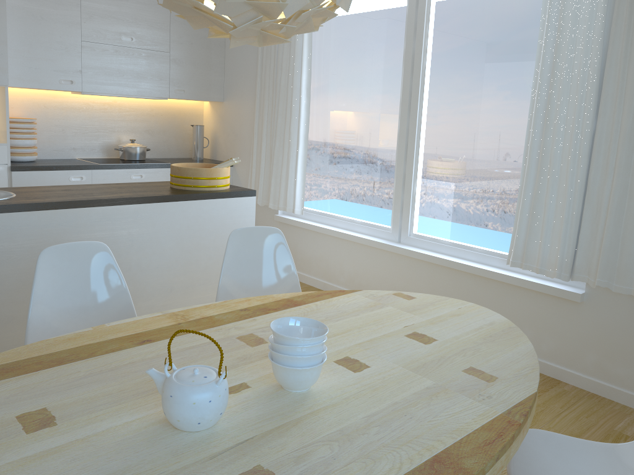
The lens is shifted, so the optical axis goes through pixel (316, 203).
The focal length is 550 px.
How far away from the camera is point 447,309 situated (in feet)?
6.82

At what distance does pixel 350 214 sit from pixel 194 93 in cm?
206

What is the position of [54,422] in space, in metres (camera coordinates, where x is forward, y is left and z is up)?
(1.20, 0.57, -0.48)

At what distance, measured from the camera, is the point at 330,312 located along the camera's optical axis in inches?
77.9

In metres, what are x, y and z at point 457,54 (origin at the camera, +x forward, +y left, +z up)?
(3.64, -0.93, 0.99)

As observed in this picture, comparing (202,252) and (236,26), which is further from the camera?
(202,252)

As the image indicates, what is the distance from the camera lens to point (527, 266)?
3.14 meters

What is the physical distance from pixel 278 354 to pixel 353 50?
339 centimetres

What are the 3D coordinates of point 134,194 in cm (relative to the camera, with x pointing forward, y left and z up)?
(306, 102, 5)

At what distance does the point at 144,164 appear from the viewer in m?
4.87

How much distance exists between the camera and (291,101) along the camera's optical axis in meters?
4.62

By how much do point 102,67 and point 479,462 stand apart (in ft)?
14.8

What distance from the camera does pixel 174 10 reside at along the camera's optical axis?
4.20 ft

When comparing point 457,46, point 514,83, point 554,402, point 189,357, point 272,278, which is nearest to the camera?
point 189,357

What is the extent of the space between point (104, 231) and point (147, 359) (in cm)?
152

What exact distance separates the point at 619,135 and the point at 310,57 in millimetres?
2515

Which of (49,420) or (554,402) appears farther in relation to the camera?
(554,402)

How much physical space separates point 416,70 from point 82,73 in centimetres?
278

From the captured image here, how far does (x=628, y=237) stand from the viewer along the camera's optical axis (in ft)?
9.12

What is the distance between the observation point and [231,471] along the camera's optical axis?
3.49ft

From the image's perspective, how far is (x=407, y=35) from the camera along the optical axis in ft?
12.8

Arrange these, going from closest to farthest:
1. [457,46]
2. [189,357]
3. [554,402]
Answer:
[189,357]
[554,402]
[457,46]

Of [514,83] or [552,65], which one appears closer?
[552,65]
